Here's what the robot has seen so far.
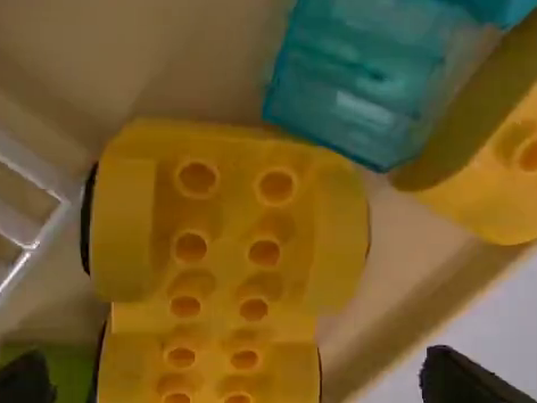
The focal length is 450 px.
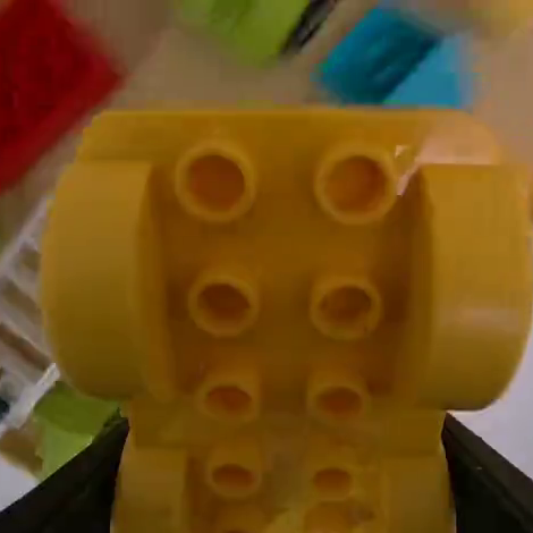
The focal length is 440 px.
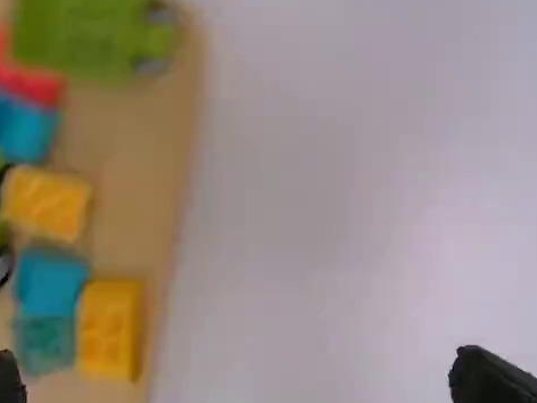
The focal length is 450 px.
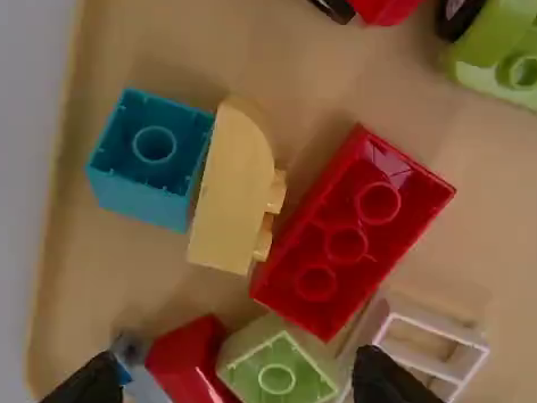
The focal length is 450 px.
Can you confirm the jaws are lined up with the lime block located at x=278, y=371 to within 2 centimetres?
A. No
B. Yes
A. No
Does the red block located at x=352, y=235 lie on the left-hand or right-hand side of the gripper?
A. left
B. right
B. right
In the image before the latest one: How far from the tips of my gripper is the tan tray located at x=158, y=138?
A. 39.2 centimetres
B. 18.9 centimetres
B. 18.9 centimetres
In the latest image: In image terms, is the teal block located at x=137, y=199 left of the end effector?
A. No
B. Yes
B. Yes
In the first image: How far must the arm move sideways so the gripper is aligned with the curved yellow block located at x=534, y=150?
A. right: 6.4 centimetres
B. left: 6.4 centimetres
A. right: 6.4 centimetres
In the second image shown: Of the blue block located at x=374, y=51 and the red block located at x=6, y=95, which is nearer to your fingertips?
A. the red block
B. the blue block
B. the blue block
